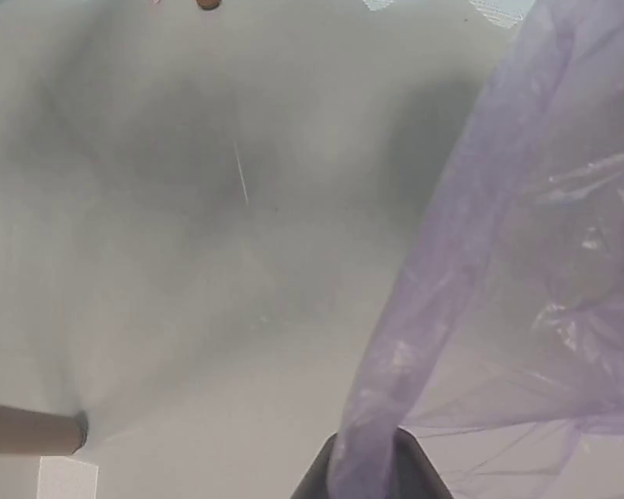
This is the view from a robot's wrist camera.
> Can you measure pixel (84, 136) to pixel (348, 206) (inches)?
about 9.7 in
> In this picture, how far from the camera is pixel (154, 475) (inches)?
about 9.7 in
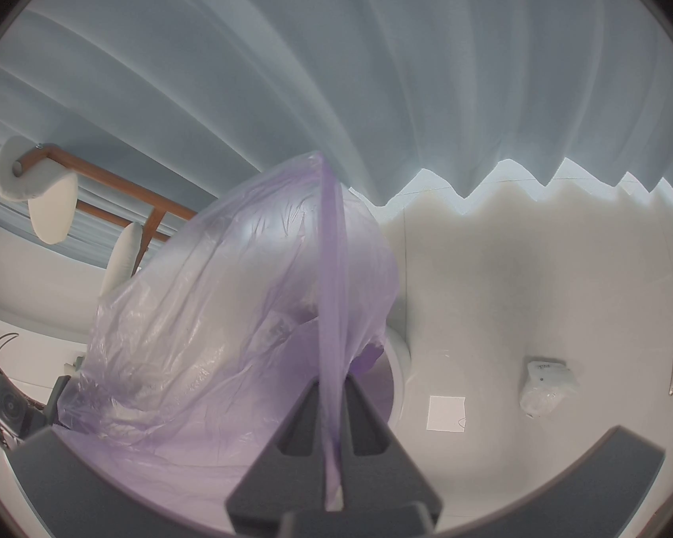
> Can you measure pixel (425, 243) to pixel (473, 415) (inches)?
about 15.3 in
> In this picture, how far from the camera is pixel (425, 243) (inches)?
about 18.1 in
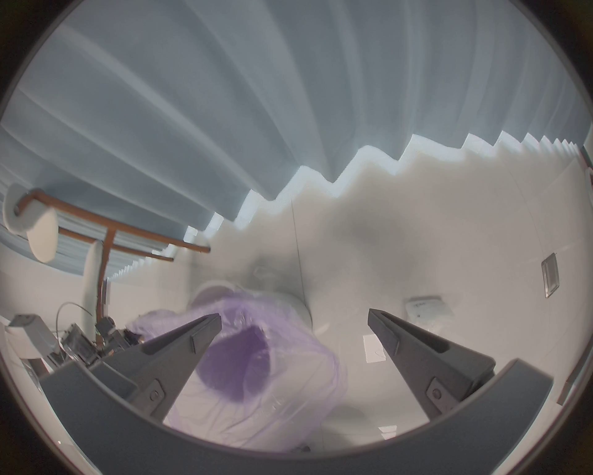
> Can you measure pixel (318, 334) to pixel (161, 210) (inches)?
about 25.8 in
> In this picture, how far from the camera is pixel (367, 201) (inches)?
about 16.9 in
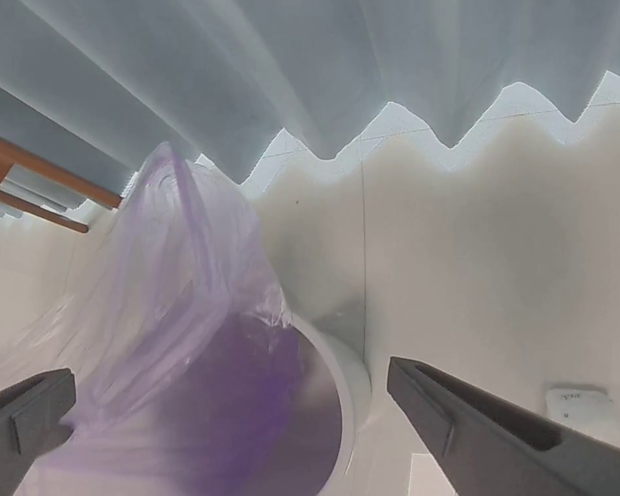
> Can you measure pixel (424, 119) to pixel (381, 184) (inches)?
about 5.0 in
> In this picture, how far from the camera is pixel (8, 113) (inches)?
about 17.4 in
